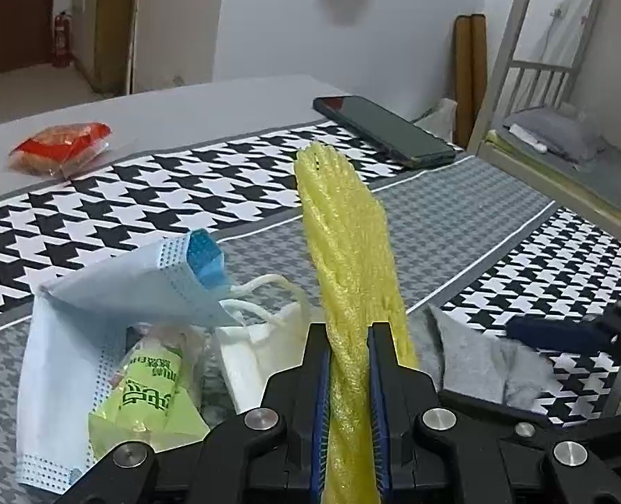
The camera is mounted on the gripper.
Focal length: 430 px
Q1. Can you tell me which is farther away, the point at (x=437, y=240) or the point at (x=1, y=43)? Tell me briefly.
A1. The more distant is the point at (x=1, y=43).

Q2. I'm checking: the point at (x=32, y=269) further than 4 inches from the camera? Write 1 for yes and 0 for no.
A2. 1

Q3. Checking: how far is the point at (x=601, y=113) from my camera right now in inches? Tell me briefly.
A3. Looks like 66.3 inches.

